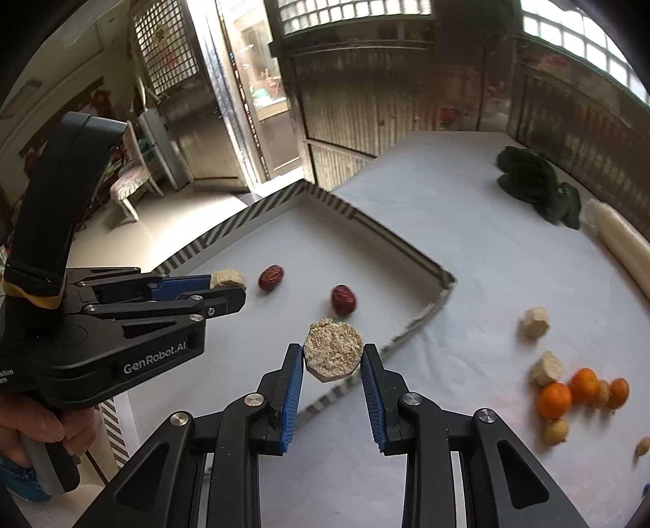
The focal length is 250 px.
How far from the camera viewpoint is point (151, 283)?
0.14 meters

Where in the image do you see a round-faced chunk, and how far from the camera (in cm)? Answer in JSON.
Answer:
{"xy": [333, 354], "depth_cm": 11.3}

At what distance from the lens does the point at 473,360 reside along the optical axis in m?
0.17

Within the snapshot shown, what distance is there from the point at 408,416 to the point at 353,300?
0.442 feet

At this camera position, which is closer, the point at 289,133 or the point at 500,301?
the point at 500,301

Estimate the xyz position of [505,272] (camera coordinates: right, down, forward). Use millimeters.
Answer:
(187, -17, 214)

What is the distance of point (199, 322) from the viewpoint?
10.2 cm

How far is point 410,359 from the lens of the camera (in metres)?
0.18

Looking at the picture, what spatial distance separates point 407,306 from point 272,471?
17.3 cm

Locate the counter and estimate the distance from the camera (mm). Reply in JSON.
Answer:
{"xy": [467, 252], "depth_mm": 237}

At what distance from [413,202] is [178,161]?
8.529 feet

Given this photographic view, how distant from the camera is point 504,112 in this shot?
0.34 metres

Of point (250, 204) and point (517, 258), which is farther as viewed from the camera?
point (250, 204)

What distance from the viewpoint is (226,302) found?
0.493 ft

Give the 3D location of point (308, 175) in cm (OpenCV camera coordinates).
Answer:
(-9.5, -56.9, 117.0)

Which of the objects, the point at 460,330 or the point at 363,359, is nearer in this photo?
the point at 363,359

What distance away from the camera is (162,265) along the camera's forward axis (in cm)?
24.1

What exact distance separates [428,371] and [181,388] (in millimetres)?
215

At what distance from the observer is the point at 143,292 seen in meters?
0.13
